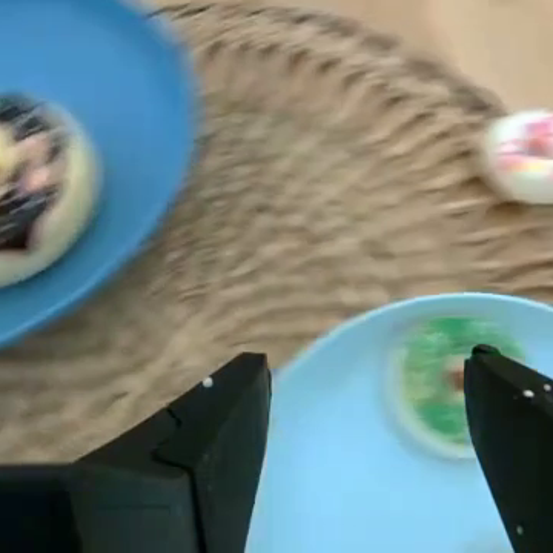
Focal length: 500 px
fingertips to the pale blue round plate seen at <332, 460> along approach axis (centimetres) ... 4
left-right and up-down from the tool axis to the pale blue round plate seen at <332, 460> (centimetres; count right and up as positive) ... [-1, -6]
